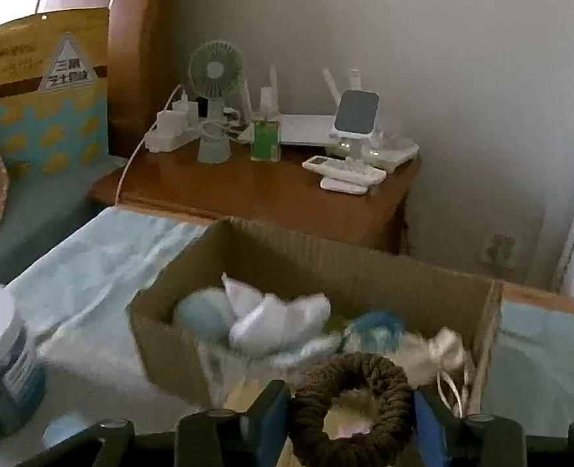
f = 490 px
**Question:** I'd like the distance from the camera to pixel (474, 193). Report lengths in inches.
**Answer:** Maybe 36.9 inches.

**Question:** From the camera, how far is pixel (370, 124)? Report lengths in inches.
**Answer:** I'd estimate 29.2 inches.

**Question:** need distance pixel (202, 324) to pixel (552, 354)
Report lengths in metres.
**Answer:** I'd say 0.277 metres.

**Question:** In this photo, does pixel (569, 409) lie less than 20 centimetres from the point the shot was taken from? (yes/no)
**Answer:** No.

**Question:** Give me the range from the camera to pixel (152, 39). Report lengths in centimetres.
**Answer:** Estimated at 88.2 centimetres.

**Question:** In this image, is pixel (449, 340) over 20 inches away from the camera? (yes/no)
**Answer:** No.

